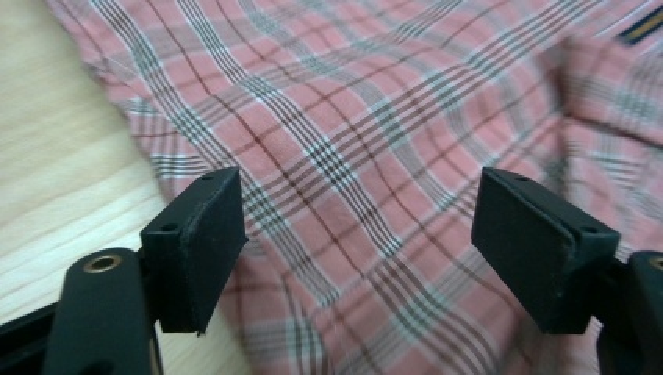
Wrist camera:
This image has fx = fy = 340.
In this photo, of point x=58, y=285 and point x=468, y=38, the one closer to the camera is point x=58, y=285.
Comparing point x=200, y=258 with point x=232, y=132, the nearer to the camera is point x=200, y=258.
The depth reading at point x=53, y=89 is 6.3 in.
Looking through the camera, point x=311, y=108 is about 6.2 in away.
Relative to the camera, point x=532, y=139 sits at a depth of 7.1 in.
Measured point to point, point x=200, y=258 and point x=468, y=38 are 7.8 in apart.
